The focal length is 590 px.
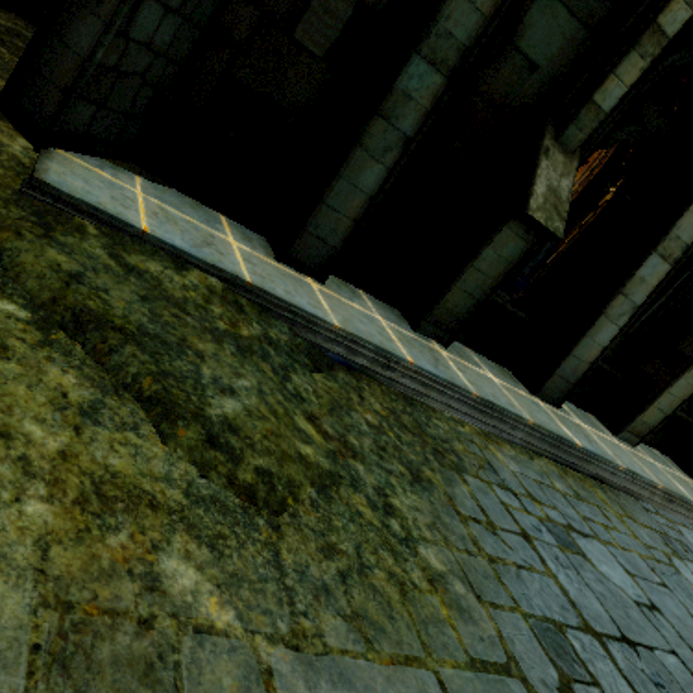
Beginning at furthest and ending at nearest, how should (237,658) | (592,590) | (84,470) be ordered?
(592,590) → (84,470) → (237,658)

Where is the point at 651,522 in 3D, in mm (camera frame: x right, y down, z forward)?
(4159, 2418, 9138)

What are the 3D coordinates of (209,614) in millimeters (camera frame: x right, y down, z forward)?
(-623, 1191, 2636)

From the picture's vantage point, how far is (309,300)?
6.30m

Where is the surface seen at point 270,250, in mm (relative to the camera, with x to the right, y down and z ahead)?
(-928, -1156, 6928)

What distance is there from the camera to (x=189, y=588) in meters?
2.68

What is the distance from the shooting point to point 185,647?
2420 millimetres

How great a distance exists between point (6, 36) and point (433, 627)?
7790 millimetres

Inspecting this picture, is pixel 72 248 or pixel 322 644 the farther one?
pixel 72 248

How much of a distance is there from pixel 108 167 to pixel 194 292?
1866 millimetres

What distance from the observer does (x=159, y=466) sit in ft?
10.4

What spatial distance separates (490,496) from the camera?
5.98 m

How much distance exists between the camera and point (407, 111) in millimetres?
6527

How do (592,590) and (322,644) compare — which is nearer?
(322,644)

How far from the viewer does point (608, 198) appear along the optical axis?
9.18 m

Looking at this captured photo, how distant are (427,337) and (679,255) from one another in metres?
4.00

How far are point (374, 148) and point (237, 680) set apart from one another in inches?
216

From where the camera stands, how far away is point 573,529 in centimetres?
675

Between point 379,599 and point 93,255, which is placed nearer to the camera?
point 379,599

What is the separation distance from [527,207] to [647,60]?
2.28m

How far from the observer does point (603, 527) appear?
746cm

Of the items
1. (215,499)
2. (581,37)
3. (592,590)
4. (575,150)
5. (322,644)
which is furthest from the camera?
(575,150)

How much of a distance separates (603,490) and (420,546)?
17.7 ft
